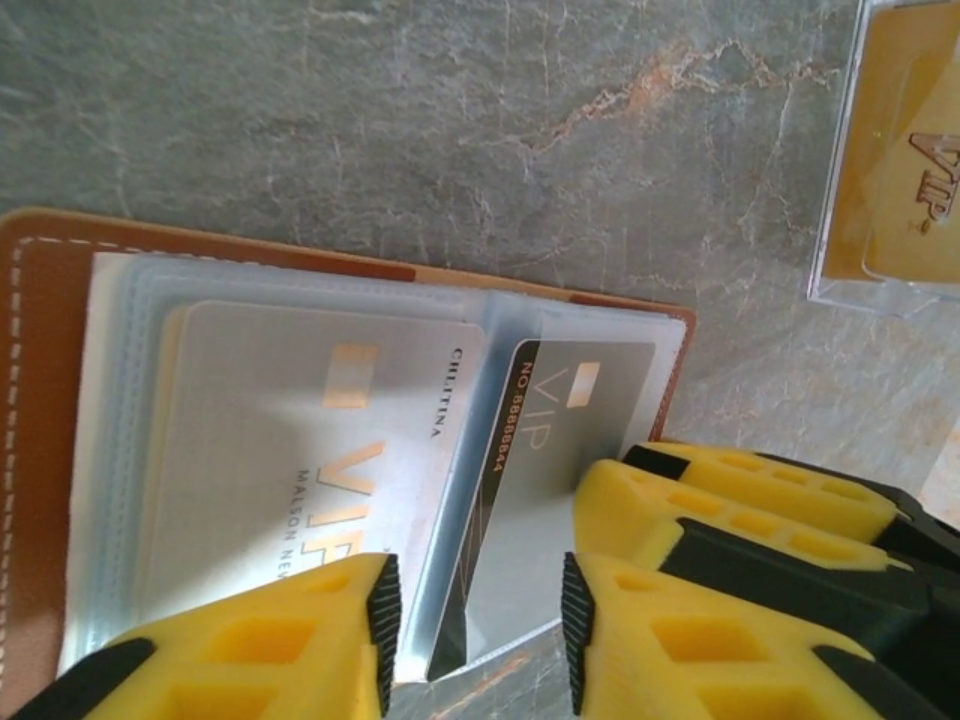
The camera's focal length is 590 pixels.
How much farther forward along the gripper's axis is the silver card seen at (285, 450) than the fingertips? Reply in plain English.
The gripper's remaining advance to be level with the silver card seen at (285, 450) is 0.009 meters.
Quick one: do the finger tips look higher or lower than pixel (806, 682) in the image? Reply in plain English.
The finger tips are higher in the image.
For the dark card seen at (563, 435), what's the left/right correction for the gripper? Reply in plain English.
To be in line with the dark card seen at (563, 435), the fingertips should slide 0.019 meters to the right.
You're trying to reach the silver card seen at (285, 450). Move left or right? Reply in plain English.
With the gripper as reference, the silver card seen at (285, 450) sits to the left.
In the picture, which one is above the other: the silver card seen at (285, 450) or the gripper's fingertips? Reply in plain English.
The silver card seen at (285, 450) appears above the gripper's fingertips in the picture.
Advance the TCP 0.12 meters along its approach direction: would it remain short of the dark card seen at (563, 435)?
no
